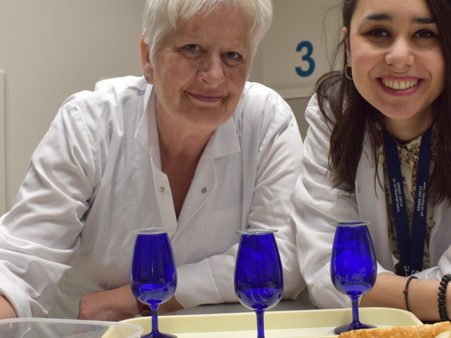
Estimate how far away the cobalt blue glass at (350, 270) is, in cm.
106.2
